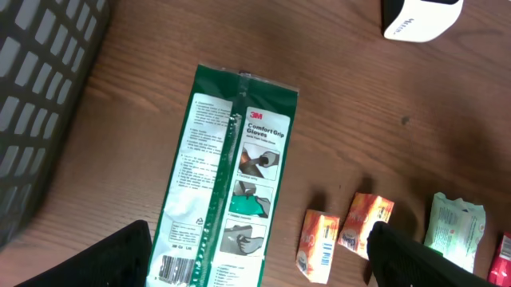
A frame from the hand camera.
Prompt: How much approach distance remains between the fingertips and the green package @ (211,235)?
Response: Estimated 6.2 in.

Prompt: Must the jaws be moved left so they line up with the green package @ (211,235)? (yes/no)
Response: yes

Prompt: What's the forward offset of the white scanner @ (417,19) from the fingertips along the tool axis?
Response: Looks like 12.7 in.

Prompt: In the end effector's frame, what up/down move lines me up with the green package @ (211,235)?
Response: You'd move 6.3 in down.

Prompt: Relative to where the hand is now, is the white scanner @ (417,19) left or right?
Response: Right, no doubt.

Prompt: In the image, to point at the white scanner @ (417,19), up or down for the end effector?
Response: I'd say up.

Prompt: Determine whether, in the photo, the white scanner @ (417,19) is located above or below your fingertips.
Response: The white scanner @ (417,19) appears above the fingertips in the photo.

